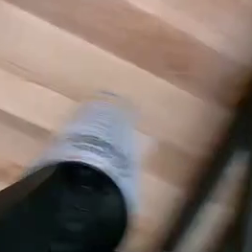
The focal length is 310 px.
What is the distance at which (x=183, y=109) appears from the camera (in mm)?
284

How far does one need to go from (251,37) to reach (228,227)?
7.42 inches

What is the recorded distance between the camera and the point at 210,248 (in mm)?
311

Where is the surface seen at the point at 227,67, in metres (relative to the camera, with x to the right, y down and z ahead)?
(0.091, -0.052, 0.271)

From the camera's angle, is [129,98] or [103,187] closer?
[103,187]

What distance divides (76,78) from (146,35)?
0.233 feet

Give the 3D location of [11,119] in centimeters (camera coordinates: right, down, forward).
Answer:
(-10.2, -0.6, 28.8)

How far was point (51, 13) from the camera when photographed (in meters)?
0.259

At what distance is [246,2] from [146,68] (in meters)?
0.101

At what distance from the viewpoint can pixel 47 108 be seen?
0.934ft

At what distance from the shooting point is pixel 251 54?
0.267m

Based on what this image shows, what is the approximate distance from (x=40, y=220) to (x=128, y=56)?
20.2 cm

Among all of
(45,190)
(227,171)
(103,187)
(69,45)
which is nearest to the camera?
(45,190)

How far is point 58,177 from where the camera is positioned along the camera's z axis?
10.2 cm

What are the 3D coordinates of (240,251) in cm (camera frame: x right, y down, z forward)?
(6.7, 7.3, 17.6)

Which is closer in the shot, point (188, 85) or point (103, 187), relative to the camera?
point (103, 187)

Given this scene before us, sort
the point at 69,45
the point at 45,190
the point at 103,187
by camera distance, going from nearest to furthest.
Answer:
the point at 45,190
the point at 103,187
the point at 69,45

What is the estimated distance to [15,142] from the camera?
11.59 inches

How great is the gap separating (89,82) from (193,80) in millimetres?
92

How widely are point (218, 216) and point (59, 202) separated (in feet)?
0.791

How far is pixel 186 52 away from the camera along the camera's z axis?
26.7cm

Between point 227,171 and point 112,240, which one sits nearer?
point 112,240

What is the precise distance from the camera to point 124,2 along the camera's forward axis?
256mm
